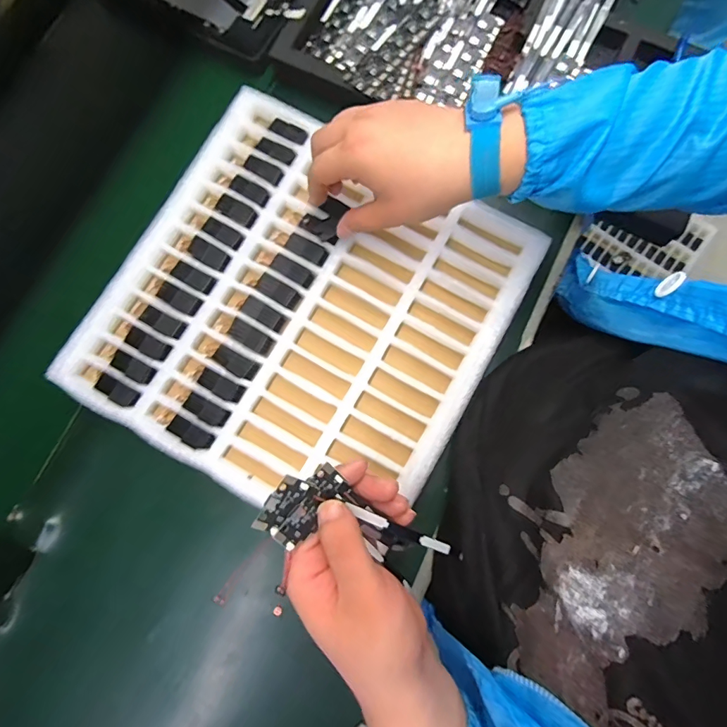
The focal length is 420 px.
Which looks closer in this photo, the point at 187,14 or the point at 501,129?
the point at 501,129

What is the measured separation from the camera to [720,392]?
21.2 cm

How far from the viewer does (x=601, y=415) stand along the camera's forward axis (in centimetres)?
26.3

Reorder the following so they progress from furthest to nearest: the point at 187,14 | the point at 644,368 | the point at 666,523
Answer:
the point at 187,14
the point at 644,368
the point at 666,523

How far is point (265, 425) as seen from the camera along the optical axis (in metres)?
0.38

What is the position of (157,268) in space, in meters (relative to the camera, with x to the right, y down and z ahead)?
(-0.198, -0.091, 0.402)

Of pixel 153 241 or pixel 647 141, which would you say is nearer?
pixel 647 141

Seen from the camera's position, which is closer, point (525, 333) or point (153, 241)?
point (153, 241)

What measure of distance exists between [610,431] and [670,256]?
1.042ft

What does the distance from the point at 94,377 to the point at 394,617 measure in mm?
343

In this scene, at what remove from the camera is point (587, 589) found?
0.747ft

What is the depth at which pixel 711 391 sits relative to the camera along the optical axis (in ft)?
0.71

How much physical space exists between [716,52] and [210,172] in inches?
15.99

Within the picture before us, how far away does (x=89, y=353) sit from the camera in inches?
15.14

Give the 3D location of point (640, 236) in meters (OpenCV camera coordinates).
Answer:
(0.308, -0.141, 0.465)

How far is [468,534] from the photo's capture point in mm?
342

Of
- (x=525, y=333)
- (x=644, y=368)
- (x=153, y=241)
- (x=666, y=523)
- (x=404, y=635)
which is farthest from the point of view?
(x=525, y=333)

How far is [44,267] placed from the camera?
0.64 metres

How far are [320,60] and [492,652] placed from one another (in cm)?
57.7

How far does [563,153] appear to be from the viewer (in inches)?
10.89

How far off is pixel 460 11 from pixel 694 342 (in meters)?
0.45

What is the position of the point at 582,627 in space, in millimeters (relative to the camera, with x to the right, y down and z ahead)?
(114, 137, 217)

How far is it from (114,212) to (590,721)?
2.691ft
